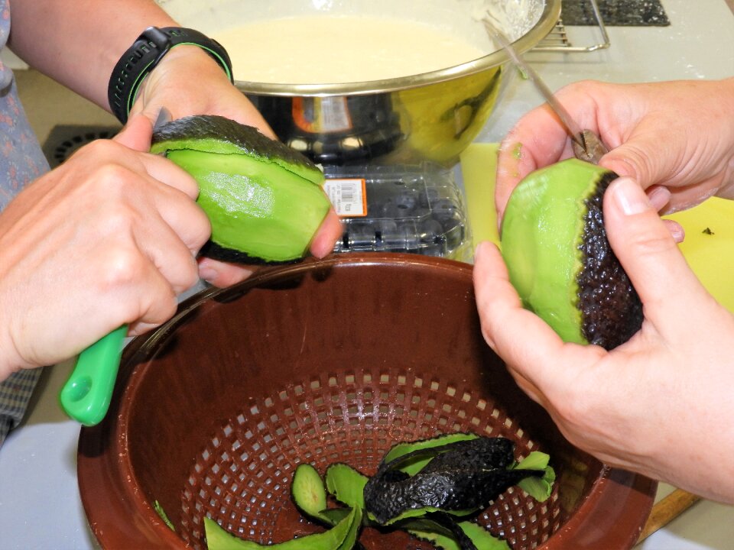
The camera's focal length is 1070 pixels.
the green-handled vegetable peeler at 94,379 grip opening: 2.0 centimeters.
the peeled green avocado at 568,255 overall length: 9.5 centimeters.
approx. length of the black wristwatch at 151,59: 6.9 centimeters.
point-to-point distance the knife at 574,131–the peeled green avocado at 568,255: 14.5 centimeters.
